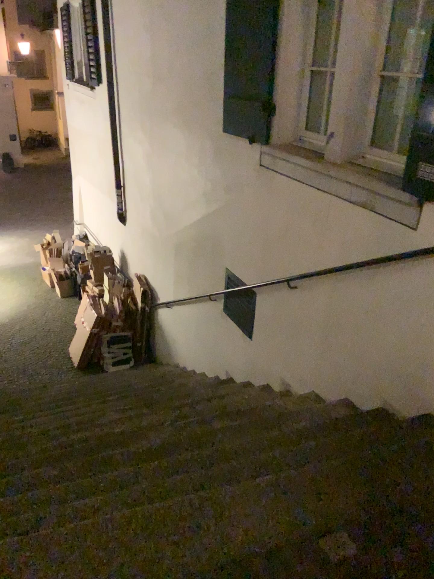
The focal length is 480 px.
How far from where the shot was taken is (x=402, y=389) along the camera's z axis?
8.48ft

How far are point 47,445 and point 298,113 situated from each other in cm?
277

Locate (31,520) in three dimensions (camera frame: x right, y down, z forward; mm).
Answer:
(-692, 889, 1801)

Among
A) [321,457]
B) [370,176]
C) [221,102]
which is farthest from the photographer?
[221,102]

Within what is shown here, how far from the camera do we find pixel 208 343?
4965mm

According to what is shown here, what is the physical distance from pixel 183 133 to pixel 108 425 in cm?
290

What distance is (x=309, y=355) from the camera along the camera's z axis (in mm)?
3406

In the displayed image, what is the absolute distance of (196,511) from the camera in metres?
1.63

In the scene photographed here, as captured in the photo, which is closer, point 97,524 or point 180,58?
point 97,524

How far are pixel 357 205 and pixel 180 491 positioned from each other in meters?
1.79

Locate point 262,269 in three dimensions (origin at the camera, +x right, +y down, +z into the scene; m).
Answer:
(0.37, -0.11, 3.86)

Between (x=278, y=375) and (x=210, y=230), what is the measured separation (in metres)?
1.60

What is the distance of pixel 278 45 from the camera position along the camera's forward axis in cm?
322

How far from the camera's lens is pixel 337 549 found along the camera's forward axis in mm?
1502

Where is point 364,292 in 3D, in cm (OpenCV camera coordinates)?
(86, 5, 281)

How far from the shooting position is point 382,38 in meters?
2.62

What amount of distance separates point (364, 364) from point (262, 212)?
1435 mm

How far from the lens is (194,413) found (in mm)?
3324

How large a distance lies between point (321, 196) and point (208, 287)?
6.73ft

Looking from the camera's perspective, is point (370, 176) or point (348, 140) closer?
point (370, 176)

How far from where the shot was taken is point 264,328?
3969mm

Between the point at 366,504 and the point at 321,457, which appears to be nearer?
the point at 366,504

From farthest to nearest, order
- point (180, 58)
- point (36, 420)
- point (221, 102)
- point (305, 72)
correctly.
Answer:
point (180, 58) → point (221, 102) → point (36, 420) → point (305, 72)
